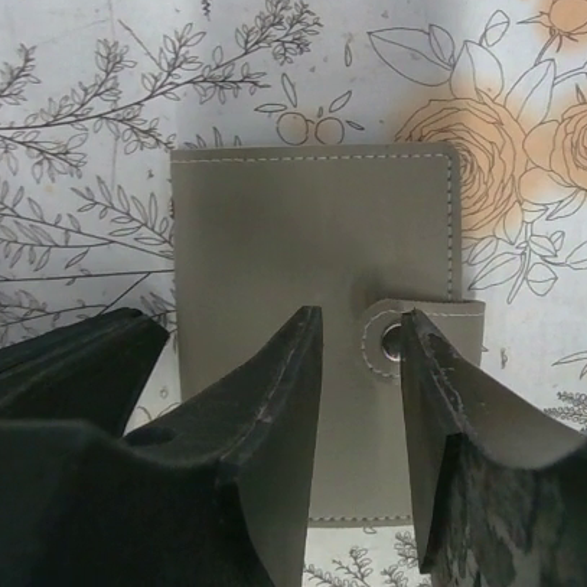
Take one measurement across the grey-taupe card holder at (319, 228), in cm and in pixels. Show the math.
Real size ≈ 11.1 cm
Edges: (324, 145), (335, 527)
Apparent size = √((335 - 324)² + (527 - 145)²) = 382 px
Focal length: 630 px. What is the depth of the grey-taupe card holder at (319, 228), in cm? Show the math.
Depth = focal length × real size / apparent size = 630 × 11.1 / 382 = 18.3 cm
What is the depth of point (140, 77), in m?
0.175
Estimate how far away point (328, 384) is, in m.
0.175
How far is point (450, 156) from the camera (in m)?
0.172
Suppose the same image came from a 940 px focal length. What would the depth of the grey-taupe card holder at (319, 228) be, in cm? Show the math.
Depth = focal length × real size / apparent size = 940 × 11.1 / 382 = 27.3 cm
